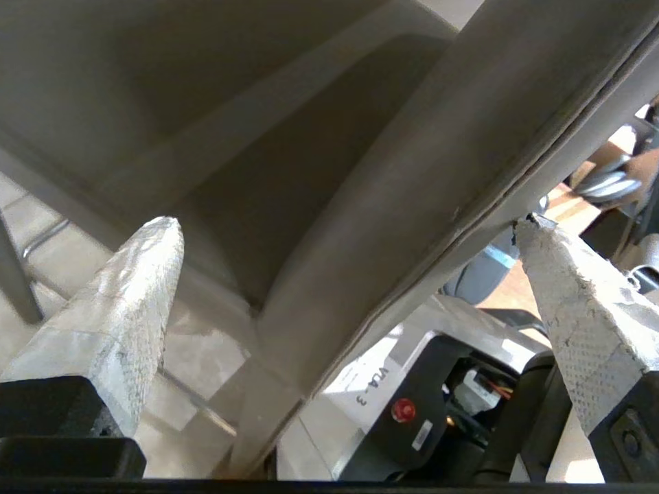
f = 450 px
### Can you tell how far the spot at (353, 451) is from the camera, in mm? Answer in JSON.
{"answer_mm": 496}

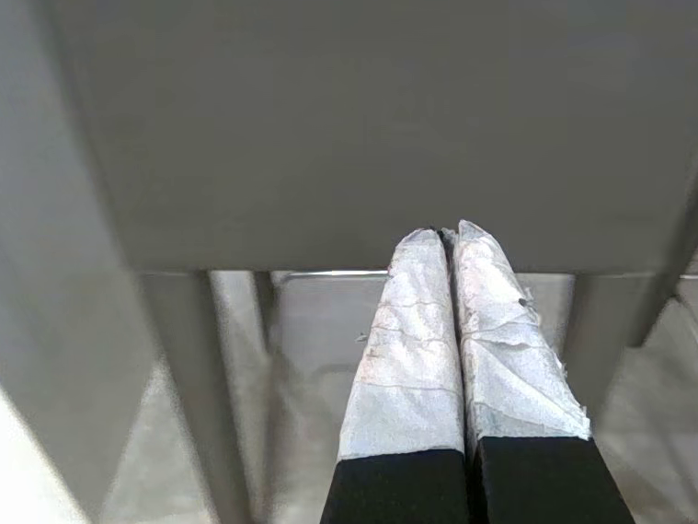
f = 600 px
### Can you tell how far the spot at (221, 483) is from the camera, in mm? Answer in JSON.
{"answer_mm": 575}

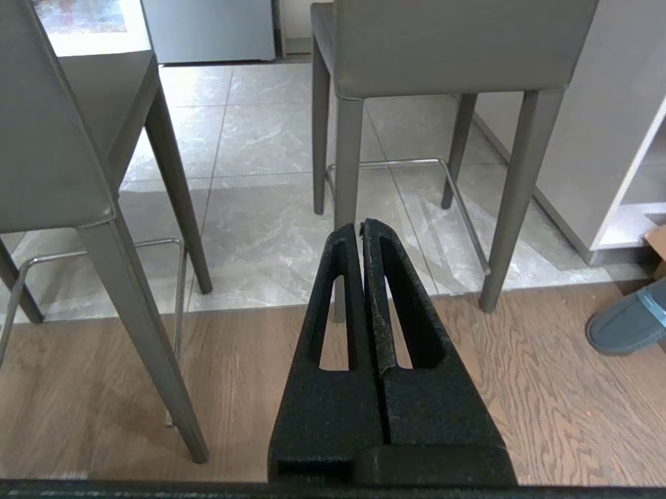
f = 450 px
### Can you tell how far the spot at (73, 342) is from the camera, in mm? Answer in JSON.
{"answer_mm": 961}

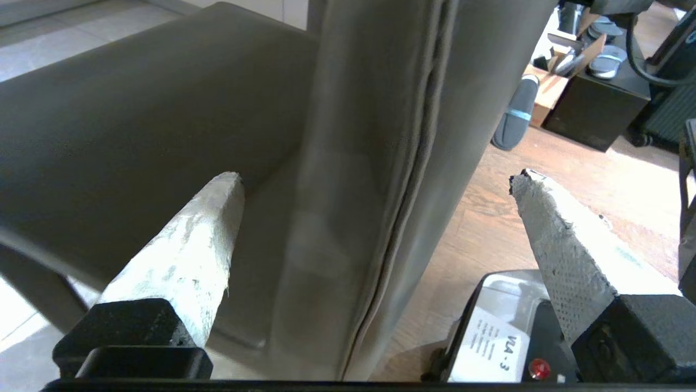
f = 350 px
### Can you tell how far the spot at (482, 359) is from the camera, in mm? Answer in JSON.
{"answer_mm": 539}

